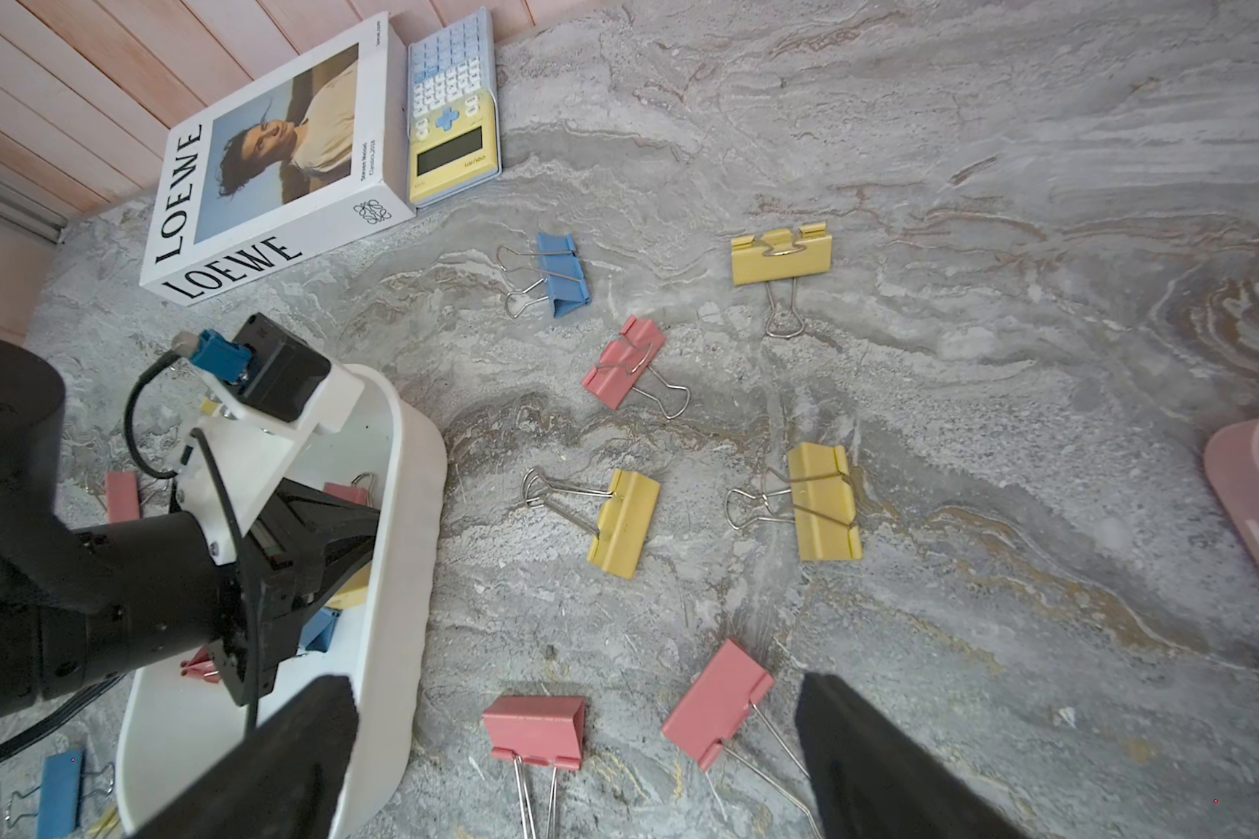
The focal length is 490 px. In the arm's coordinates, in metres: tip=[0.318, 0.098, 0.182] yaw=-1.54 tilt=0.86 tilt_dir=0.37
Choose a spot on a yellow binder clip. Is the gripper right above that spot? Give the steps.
Yellow binder clip: pixel (624, 517)
Going straight down, the gripper lands at: (701, 642)
Offset right in the picture: about -0.032 m
Offset up in the picture: about 0.056 m
Picture right, in the arm's axes = (cos(yaw), sin(yaw)) = (cos(-1.54), sin(-1.54)) = (0.031, -1.000)
Picture up, in the arm's axes = (-sin(yaw), cos(yaw)) = (1.000, 0.031)
Move = offset right * picture right + offset up * picture up = -0.032 * (0.031, -1.000) + 0.056 * (1.000, 0.031) = (0.055, 0.034) m
Goal = tip + move = (0.318, 0.098) + (0.055, 0.034) = (0.373, 0.132) m
Distance to move = sqrt(0.055^2 + 0.034^2) = 0.065 m
Lined up (within 0.02 m)? 0.065 >= 0.02, so no
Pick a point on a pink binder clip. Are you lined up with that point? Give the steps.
Pink binder clip: pixel (629, 353)
Going straight down, the gripper lands at: (701, 642)
Offset right in the picture: about -0.027 m
Offset up in the picture: about 0.143 m
Picture right, in the arm's axes = (cos(yaw), sin(yaw)) = (cos(-1.54), sin(-1.54)) = (0.031, -1.000)
Picture up, in the arm's axes = (-sin(yaw), cos(yaw)) = (1.000, 0.031)
Move = offset right * picture right + offset up * picture up = -0.027 * (0.031, -1.000) + 0.143 * (1.000, 0.031) = (0.142, 0.031) m
Goal = tip + move = (0.318, 0.098) + (0.142, 0.031) = (0.460, 0.129) m
Distance to move = sqrt(0.142^2 + 0.031^2) = 0.145 m
Lined up (within 0.02 m)? 0.145 >= 0.02, so no
